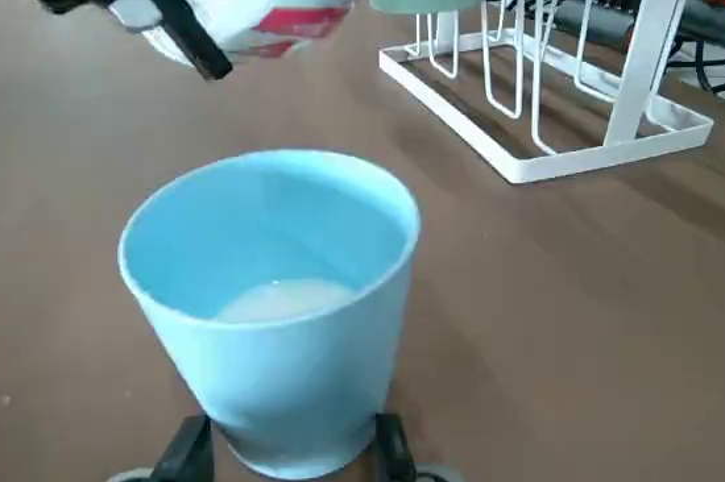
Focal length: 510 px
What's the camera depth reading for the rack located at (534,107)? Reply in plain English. The distance between the lens and the rack located at (534,107) is 11.8 in.
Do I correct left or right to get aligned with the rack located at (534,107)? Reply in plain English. To grasp the rack located at (534,107), the jaws have to slide right.
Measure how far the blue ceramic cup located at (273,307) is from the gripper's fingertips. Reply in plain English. The blue ceramic cup located at (273,307) sits 1.6 in from the gripper's fingertips.
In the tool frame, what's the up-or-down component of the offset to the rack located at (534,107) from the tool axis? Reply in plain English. Viewed through the wrist-mounted camera, the rack located at (534,107) is displaced vertically from the gripper's boresight by 4.9 in up.
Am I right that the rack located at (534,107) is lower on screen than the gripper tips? No.
